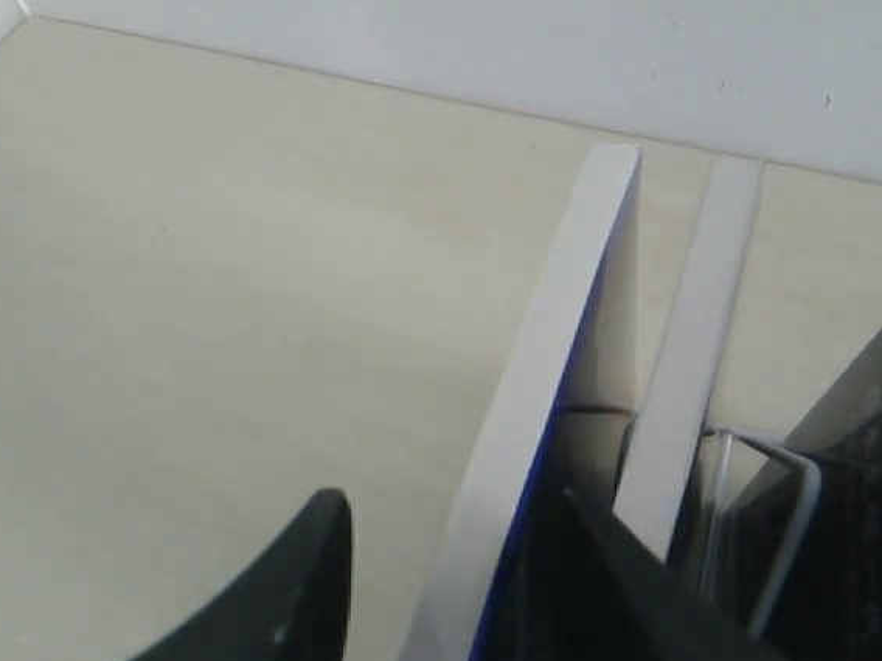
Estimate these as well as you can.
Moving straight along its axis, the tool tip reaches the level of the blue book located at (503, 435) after 27 mm.
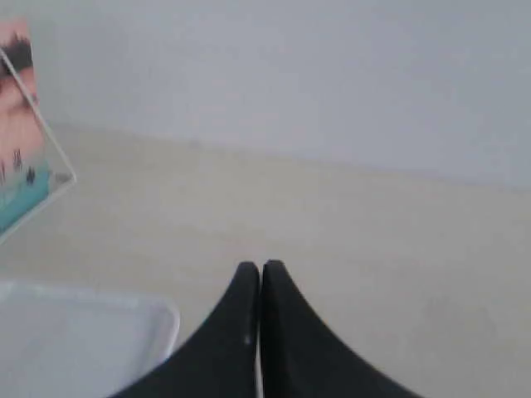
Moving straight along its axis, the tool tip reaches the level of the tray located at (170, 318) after 202 mm.
